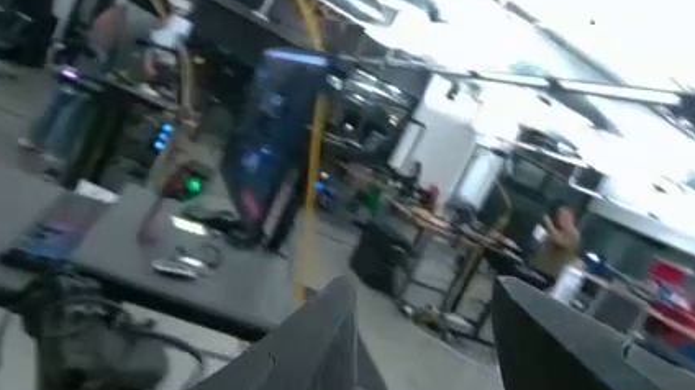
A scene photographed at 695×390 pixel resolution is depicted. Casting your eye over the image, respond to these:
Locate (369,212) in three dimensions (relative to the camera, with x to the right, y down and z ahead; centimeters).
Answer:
(25.1, 18.7, 575.9)

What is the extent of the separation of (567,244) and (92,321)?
521.9 centimetres

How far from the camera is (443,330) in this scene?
16.442 feet

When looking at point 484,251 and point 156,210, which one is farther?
point 484,251

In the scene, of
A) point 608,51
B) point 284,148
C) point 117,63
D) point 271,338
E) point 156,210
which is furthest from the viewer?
point 608,51

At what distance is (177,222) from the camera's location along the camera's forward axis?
1348 mm

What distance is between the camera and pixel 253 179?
1.112 meters

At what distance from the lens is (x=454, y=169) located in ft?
17.997

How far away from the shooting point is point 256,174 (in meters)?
1.113

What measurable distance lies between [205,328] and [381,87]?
4830 millimetres

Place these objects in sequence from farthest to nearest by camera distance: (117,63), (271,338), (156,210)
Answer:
(117,63)
(156,210)
(271,338)

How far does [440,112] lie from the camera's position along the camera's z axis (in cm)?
550.3

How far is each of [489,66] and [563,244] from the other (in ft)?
6.345

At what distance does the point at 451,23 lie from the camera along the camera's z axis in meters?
5.321

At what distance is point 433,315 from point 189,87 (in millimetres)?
3023

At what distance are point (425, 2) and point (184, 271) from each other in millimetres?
4714

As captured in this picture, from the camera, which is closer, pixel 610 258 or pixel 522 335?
pixel 522 335

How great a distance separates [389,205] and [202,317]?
4.677m

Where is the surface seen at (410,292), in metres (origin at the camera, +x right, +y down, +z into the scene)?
(0.665, 1.015, 5.474)

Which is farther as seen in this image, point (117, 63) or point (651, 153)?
point (651, 153)

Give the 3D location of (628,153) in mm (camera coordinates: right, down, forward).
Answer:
(2832, -422, 5143)

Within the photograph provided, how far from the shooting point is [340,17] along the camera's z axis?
18.417 feet

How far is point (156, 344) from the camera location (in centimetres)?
50.3
